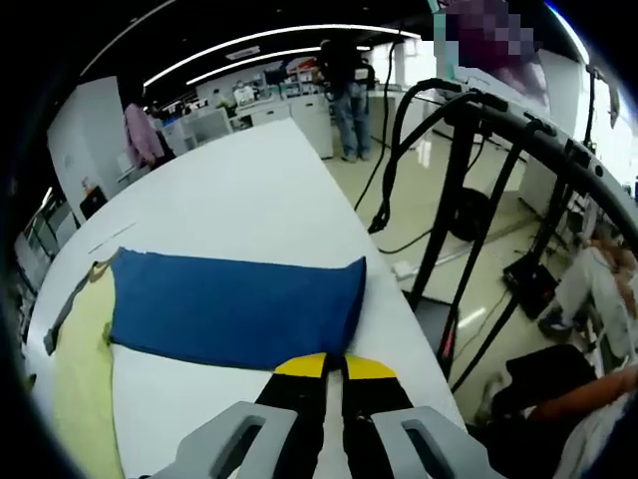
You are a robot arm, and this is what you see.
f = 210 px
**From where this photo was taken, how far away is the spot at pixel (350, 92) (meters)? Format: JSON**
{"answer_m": 1.57}

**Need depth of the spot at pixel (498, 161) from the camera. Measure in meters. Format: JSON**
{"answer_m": 2.19}

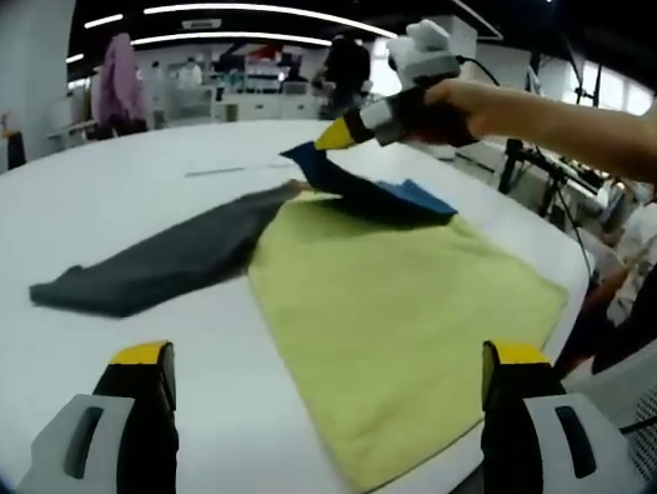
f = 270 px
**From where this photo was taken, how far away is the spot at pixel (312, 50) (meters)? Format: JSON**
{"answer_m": 4.87}

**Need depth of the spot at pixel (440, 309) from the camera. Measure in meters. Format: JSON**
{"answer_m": 0.24}

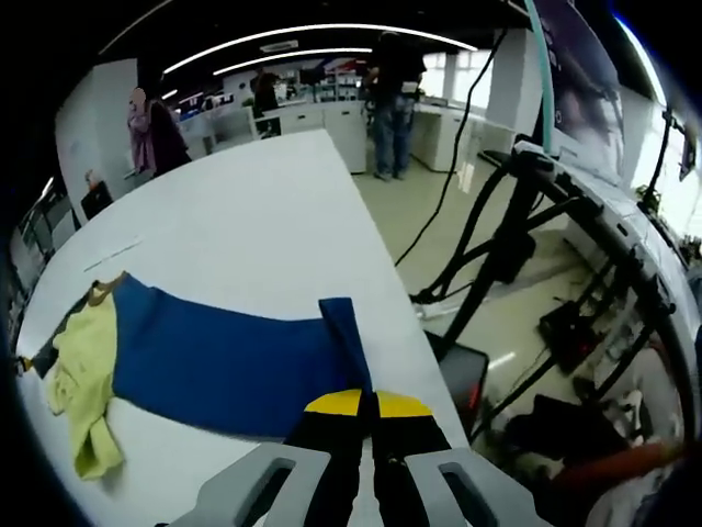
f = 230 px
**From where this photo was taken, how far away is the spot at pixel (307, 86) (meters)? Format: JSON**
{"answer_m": 3.78}

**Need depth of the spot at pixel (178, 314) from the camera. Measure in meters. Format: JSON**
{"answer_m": 0.20}

